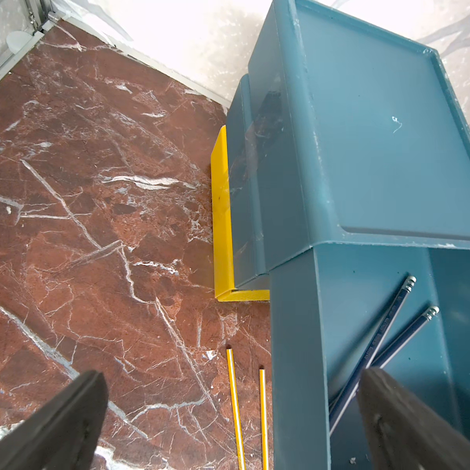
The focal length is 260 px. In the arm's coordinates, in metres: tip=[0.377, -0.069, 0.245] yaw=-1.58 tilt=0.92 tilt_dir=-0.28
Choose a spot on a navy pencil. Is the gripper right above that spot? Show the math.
Navy pencil: pixel (349, 390)
Spot straight below the gripper: (162, 362)
Error right in the image ≈ 0.123 m
Error up in the image ≈ -0.016 m
Image right, in the arm's axes = (cos(yaw), sin(yaw)) = (cos(-1.58), sin(-1.58)) = (-0.009, -1.000)
Image up, in the arm's axes = (-sin(yaw), cos(yaw)) = (1.000, -0.009)
Move = error right * image right + error up * image up = 0.123 * (-0.009, -1.000) + (-0.016) * (1.000, -0.009) = (-0.017, -0.123) m
Goal = tip + move = (0.377, -0.069) + (-0.017, -0.123) = (0.360, -0.192) m
Length of the move = sqrt((-0.017)^2 + (-0.123)^2) = 0.124 m
Lined up (within 0.02 m)? 0.124 >= 0.02, so no
